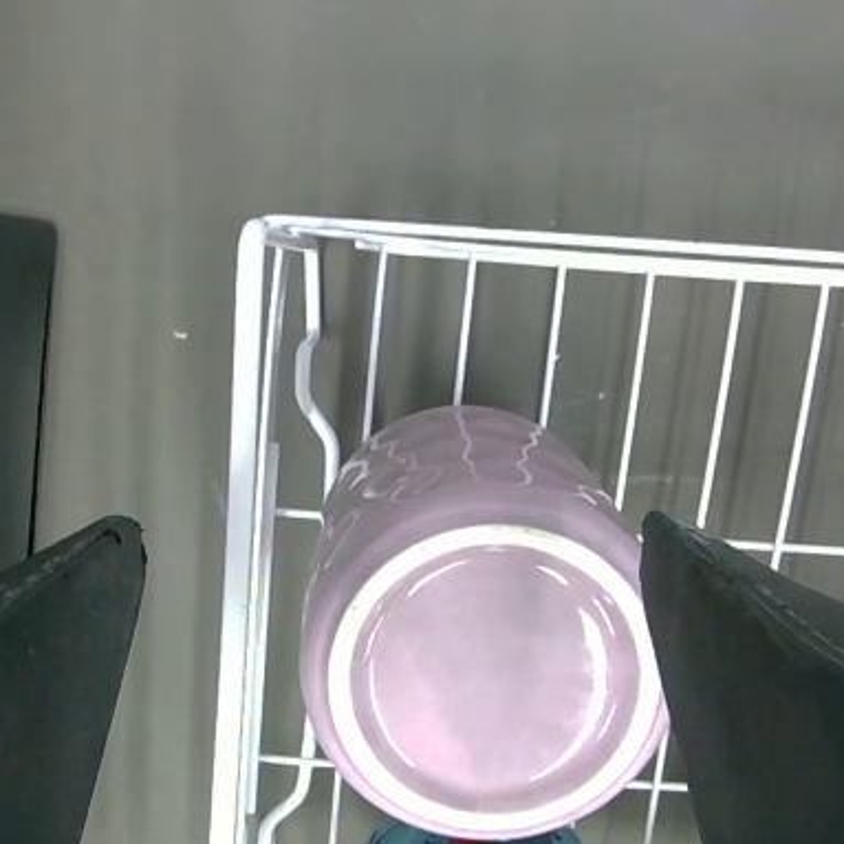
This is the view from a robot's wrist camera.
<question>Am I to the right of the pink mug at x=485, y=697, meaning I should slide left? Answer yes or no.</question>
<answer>No.</answer>
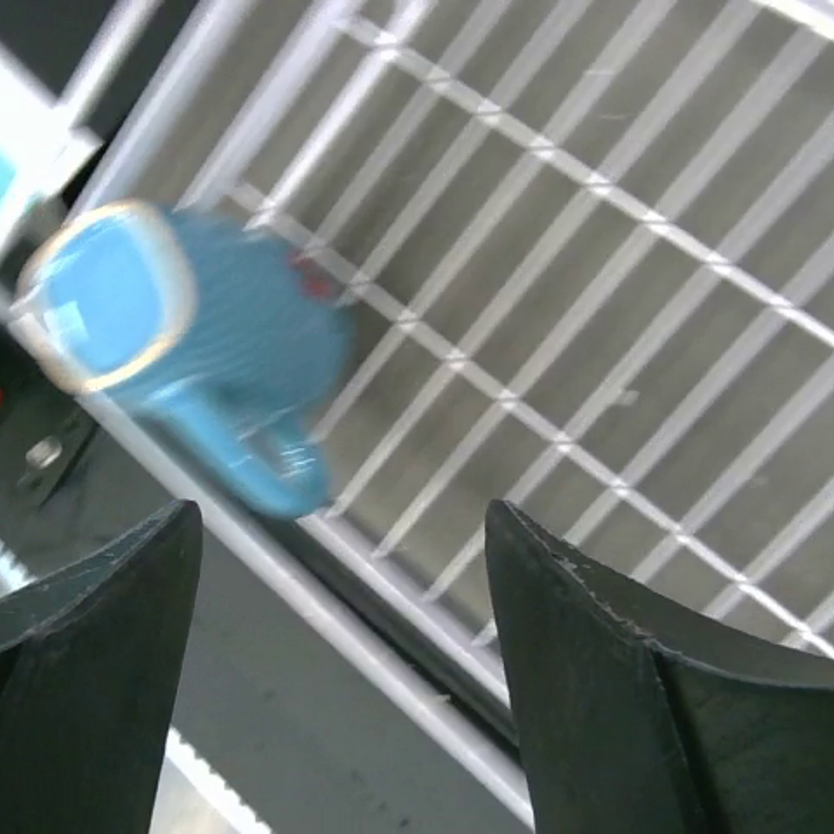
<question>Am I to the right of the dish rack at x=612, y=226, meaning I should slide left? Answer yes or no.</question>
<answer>No.</answer>
